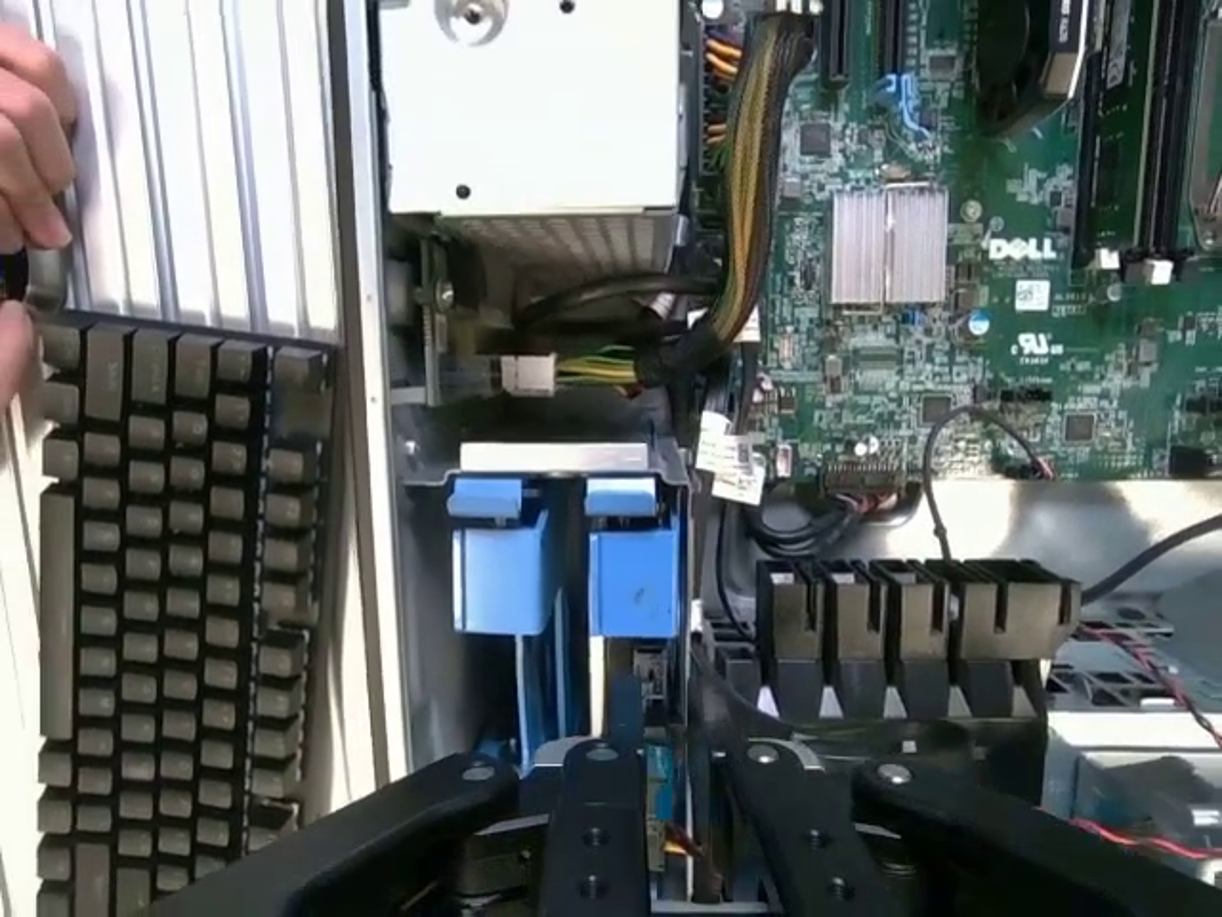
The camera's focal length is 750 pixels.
**what is distance of the black keyboard to the camera
Options: 312 millimetres | 476 millimetres**
312 millimetres

**From where this photo was taken, how far away is the finned silver heatsink at x=888, y=234?
Options: 292 millimetres | 1182 millimetres | 588 millimetres**
292 millimetres

**I'd like to know the width of the finned silver heatsink at x=888, y=234.
Options: 30 millimetres | 44 millimetres**
44 millimetres

**Estimate the real-world distance between the black keyboard at x=188, y=444 and the motherboard at x=1045, y=319.
Options: 217 millimetres | 356 millimetres**
356 millimetres

